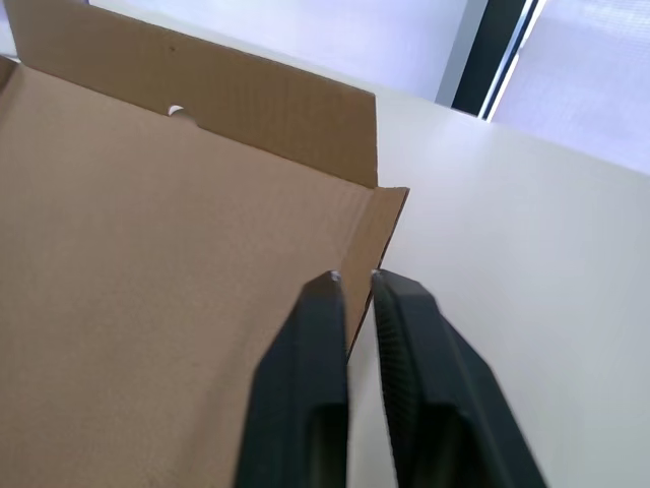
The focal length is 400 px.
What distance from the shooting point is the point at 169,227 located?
0.160m

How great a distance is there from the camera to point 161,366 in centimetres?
14.1

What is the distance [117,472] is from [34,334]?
0.060m

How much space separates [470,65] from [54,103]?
490mm

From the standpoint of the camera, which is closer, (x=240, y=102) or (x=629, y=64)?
(x=240, y=102)

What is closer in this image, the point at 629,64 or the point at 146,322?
the point at 146,322

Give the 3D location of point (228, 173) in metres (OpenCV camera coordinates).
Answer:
(-0.040, -0.030, 0.165)

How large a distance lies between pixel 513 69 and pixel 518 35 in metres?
0.050

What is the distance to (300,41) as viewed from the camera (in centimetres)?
64.2

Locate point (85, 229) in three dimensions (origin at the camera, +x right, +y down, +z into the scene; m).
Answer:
(-0.097, -0.007, 0.161)

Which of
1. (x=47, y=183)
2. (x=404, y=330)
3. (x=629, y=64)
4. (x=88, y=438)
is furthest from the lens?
(x=629, y=64)

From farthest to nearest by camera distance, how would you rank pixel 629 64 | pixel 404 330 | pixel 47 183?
pixel 629 64 > pixel 47 183 > pixel 404 330

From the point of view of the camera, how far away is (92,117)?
17.9cm

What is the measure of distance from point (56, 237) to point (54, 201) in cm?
1.7

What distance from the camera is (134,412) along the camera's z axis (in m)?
0.135

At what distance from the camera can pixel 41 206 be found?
0.167 meters

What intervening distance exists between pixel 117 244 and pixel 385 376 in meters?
0.126

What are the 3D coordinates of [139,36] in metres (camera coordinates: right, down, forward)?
(-0.074, -0.084, 0.159)

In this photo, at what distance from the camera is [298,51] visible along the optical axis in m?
0.647

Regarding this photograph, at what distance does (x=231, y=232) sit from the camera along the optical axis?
0.157 metres

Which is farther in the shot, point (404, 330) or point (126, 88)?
point (126, 88)

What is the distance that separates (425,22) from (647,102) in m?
0.302

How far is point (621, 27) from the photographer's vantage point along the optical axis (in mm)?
466
